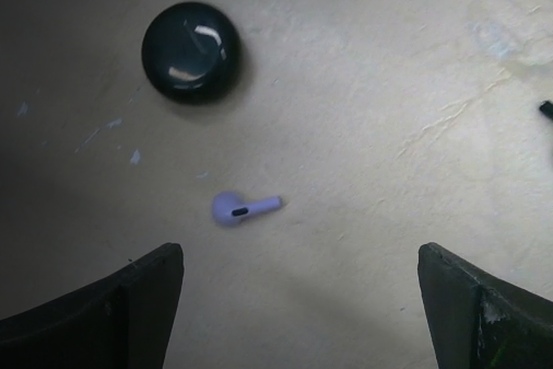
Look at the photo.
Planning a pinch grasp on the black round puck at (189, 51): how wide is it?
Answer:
~0.047 m
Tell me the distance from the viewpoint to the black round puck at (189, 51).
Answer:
~0.196 m
